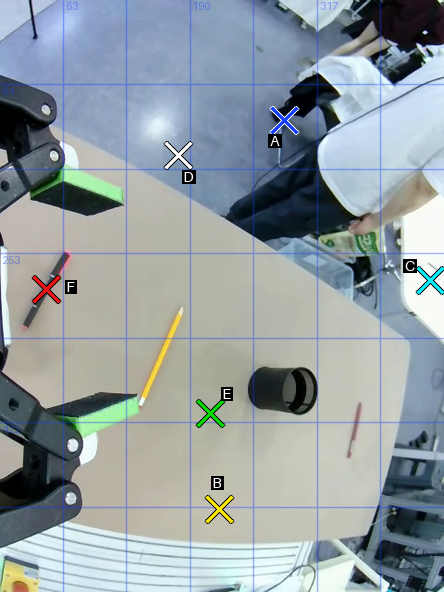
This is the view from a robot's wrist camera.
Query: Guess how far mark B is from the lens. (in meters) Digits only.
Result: 0.5
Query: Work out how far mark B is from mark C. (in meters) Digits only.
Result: 1.1
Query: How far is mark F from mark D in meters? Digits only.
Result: 1.5
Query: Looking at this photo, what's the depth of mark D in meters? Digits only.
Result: 1.7
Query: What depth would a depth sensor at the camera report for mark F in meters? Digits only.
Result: 0.5
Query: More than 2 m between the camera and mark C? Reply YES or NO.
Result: NO
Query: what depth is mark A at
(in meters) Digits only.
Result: 2.3
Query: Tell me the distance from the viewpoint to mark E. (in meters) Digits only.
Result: 0.6
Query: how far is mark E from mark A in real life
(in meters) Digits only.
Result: 2.4
